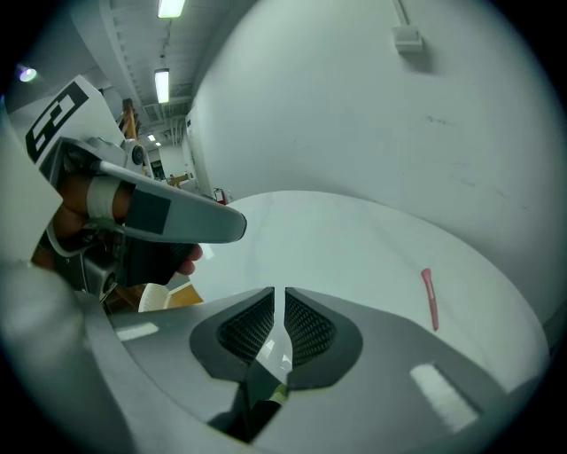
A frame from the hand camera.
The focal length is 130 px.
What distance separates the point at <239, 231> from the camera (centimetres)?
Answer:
9.6 centimetres.
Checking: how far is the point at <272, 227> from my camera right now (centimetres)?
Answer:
34.7 centimetres.
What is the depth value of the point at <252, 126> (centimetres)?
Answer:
81.0 centimetres.
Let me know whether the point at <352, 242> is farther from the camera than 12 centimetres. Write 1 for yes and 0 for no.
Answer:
1
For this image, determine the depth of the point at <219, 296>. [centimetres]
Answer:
18.7 centimetres.
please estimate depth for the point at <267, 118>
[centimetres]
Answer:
68.4 centimetres.
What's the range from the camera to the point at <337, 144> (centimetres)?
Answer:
46.8 centimetres.
